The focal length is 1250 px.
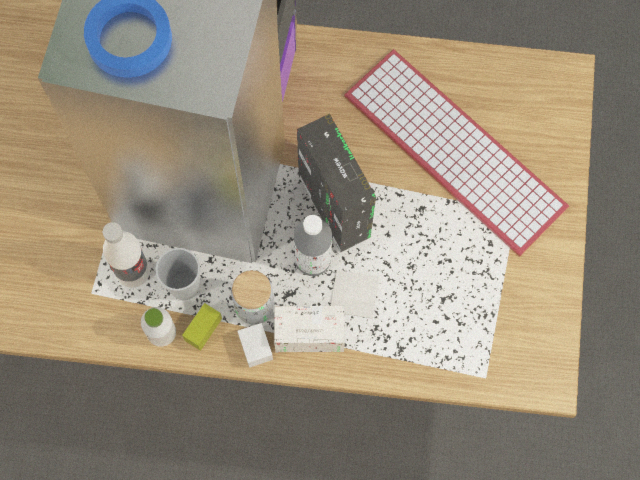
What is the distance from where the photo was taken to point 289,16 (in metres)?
2.111

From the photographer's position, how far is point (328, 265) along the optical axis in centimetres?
217.9

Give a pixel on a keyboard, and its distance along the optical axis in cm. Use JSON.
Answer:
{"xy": [457, 152], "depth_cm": 224.3}

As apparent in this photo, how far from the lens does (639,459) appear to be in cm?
290.1

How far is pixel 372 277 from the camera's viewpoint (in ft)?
7.172

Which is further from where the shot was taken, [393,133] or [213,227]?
[393,133]

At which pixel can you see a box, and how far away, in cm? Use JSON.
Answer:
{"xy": [335, 182], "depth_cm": 200.6}

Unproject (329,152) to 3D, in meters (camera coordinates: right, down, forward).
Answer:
(0.015, -0.142, 2.021)

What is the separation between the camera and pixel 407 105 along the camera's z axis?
2.273 metres

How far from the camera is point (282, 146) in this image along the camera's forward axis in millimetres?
2234

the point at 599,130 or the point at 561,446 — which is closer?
the point at 561,446

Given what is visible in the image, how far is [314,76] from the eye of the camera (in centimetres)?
230.5

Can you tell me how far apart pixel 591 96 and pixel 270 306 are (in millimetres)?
718

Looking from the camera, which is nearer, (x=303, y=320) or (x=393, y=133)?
(x=303, y=320)

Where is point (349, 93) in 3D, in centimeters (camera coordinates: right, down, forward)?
(5.4, -26.7, 228.0)

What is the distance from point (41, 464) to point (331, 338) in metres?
1.107

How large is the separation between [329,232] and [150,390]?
1046 mm

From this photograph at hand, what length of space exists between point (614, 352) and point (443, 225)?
3.096 ft

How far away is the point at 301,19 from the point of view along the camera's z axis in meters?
3.234
